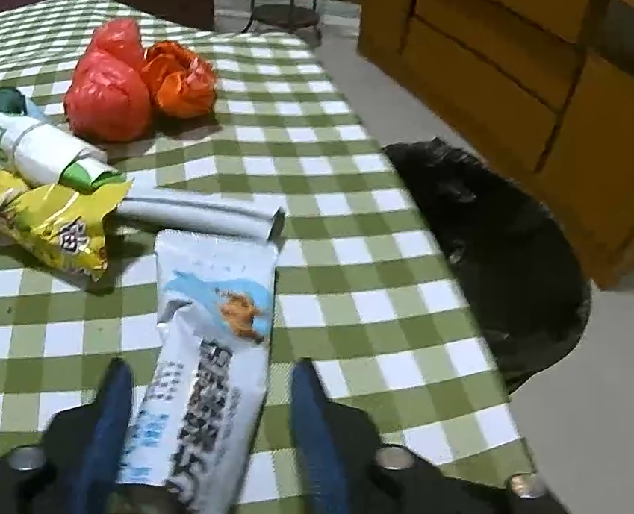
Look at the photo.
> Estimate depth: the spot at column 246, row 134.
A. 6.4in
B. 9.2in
B.
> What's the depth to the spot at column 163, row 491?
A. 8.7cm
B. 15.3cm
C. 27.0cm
A.
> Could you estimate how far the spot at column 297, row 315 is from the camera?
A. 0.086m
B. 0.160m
B.
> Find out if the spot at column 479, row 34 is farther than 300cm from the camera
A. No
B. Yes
A.
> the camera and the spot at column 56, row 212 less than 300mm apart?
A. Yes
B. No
A.
